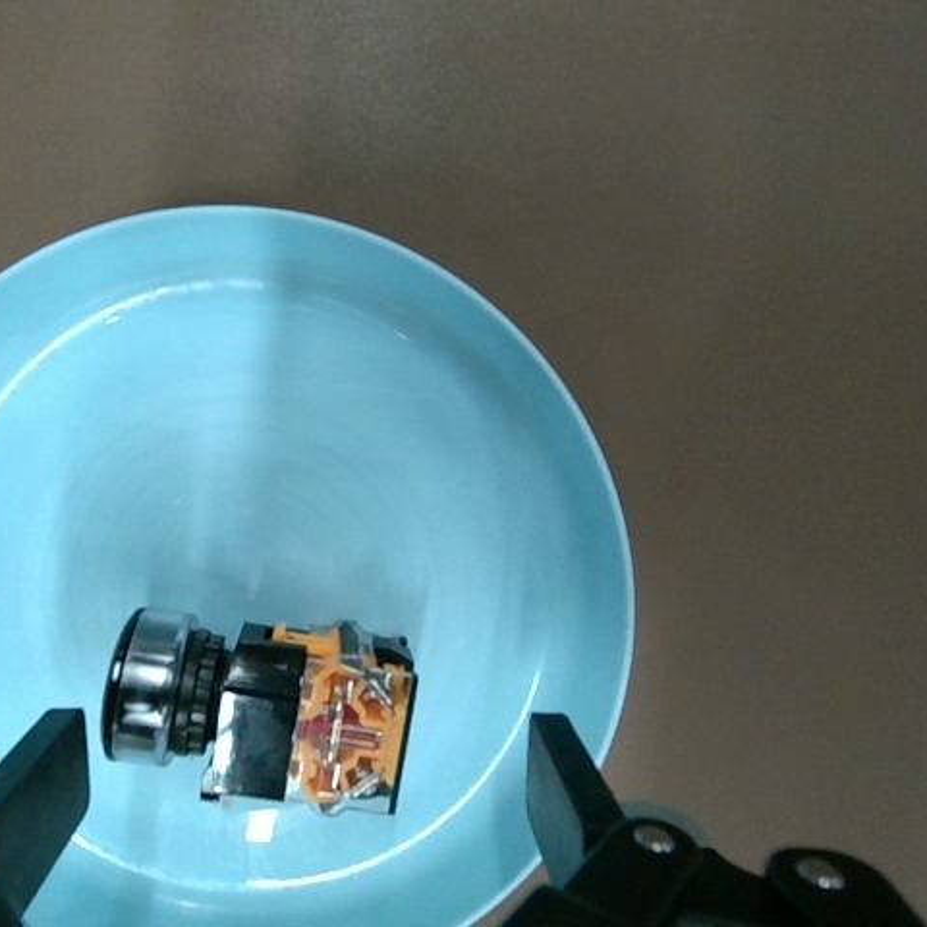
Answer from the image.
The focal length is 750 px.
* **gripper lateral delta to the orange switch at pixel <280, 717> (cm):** left: 0.5
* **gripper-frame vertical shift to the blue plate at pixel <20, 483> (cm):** up: 5.7
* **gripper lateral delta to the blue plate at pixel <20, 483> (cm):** left: 7.2
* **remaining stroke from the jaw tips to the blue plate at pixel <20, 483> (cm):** 2.6
